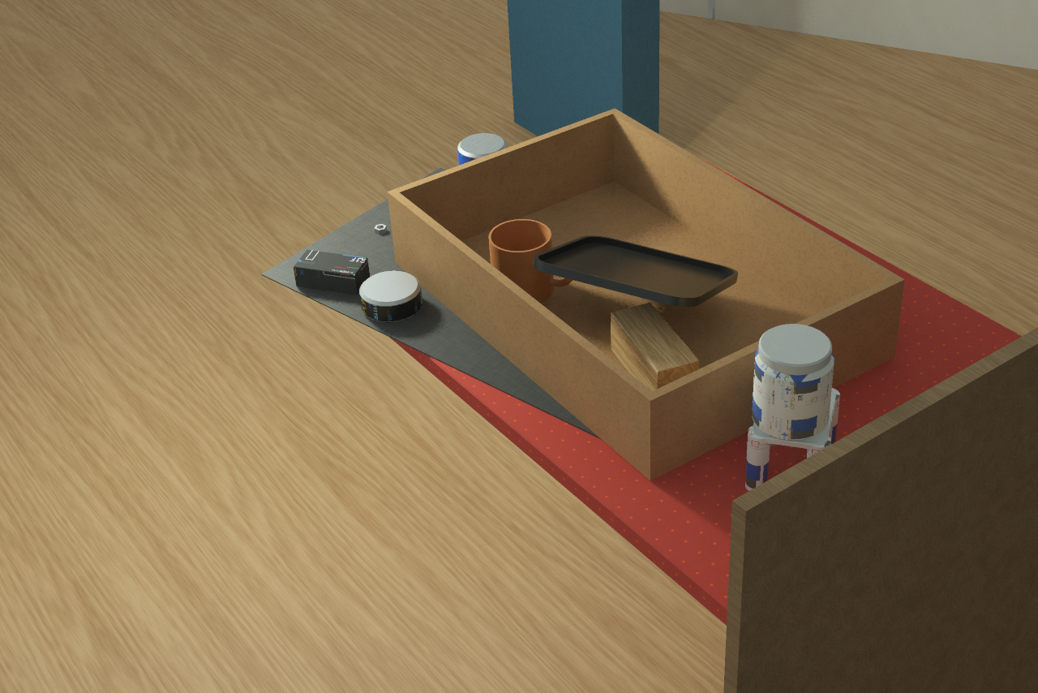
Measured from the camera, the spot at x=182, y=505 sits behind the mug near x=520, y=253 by 1.1 metres.
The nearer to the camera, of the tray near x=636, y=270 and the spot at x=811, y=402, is the spot at x=811, y=402.
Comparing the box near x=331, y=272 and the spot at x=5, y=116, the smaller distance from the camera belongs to the box near x=331, y=272.
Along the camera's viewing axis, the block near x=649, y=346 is 1.9 metres out.
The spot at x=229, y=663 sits 2.7 metres from the camera.
